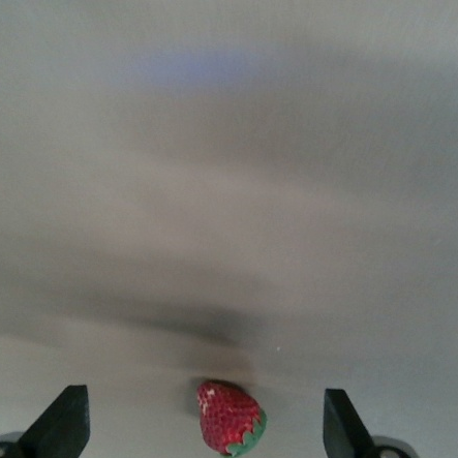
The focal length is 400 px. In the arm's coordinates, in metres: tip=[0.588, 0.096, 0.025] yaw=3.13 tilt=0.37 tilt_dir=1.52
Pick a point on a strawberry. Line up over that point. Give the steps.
Strawberry: pixel (232, 419)
Spot straight below the gripper: (213, 347)
Error right in the image ≈ 0.008 m
Error up in the image ≈ -0.026 m
Image right, in the arm's axes = (cos(yaw), sin(yaw)) = (cos(3.13), sin(3.13)) = (-1.000, 0.012)
Image up, in the arm's axes = (-sin(yaw), cos(yaw)) = (-0.012, -1.000)
Move = error right × image right + error up × image up = 0.008 × (-1.000, 0.012) + (-0.026) × (-0.012, -1.000) = (-0.008, 0.026) m
New position = tip + move = (0.588, 0.096) + (-0.008, 0.026) = (0.580, 0.122) m
Length of the move = √((-0.008)² + 0.026²) = 0.027 m
Already lined up (within 0.02 m)? 0.027 ≥ 0.02, so no
